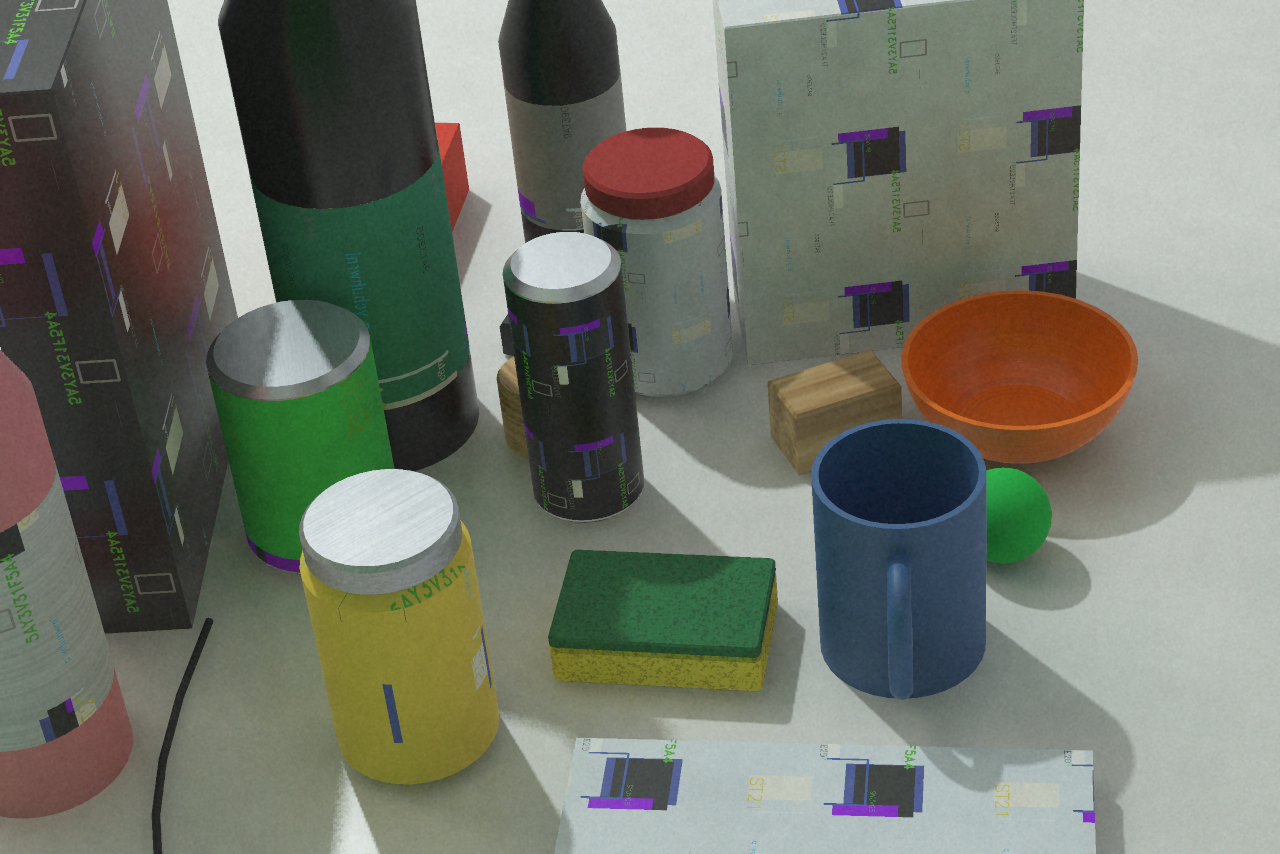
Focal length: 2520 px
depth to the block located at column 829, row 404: 46.5 in
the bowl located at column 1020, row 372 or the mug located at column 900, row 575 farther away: the bowl
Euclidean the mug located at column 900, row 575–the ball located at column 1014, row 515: 4.6 in
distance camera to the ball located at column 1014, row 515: 43.7 in
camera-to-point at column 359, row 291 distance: 45.6 in
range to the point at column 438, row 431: 48.1 in
